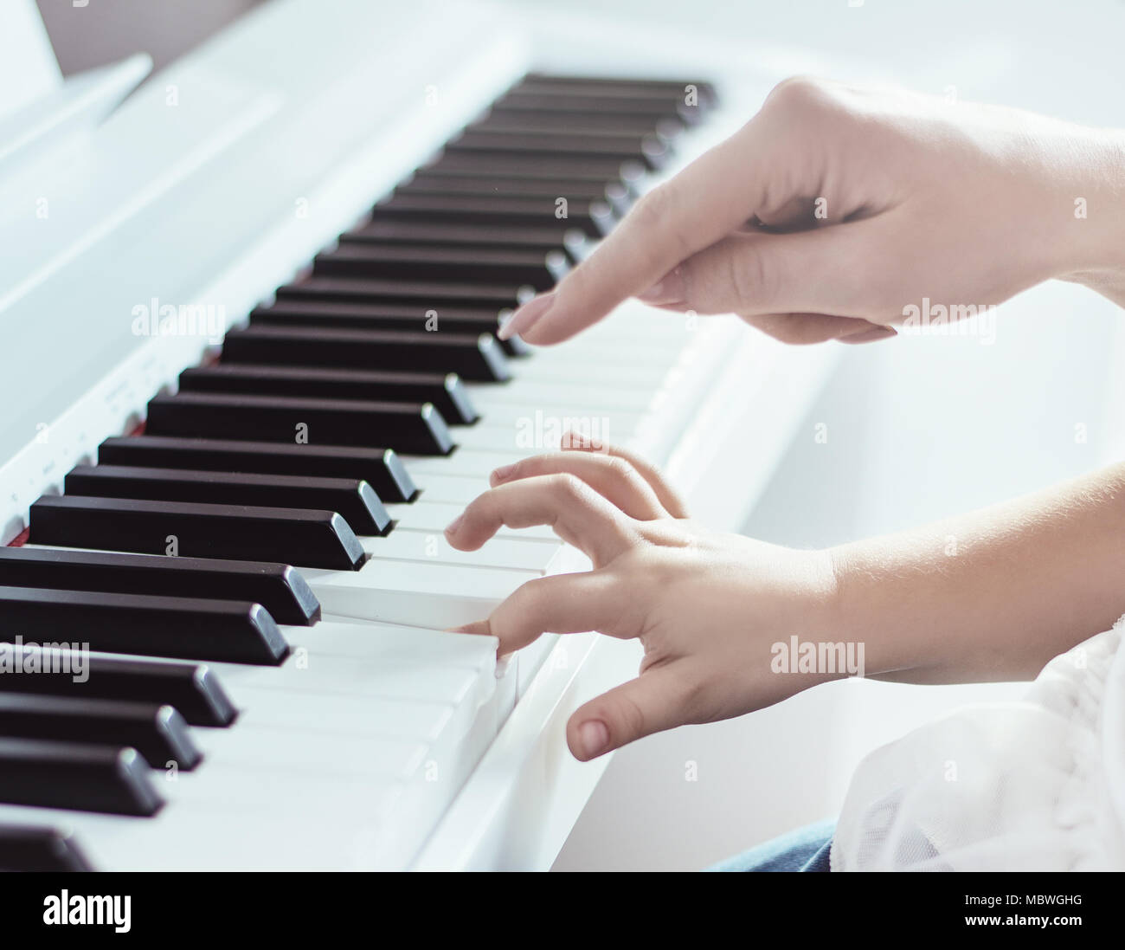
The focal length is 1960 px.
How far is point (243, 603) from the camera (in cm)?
41.7
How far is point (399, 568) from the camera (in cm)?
44.8
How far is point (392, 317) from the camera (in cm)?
54.9
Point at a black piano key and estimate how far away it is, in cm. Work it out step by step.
Location: (197, 532)
Edge pixels: (30, 518), (361, 545)
Apparent size = √((361 − 30)² + (545 − 518)²) = 332 px
True size ≈ 7.6 cm
Distance = focal length × true size ÷ apparent size = 1960 × 7.6 ÷ 332 = 44.9 cm
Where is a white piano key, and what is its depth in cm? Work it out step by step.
Location: (415, 592)
Edge pixels: (314, 592), (539, 574)
Apparent size = √((539 − 314)² + (592 − 574)²) = 226 px
True size ≈ 5.0 cm
Distance = focal length × true size ÷ apparent size = 1960 × 5.0 ÷ 226 = 43.4 cm
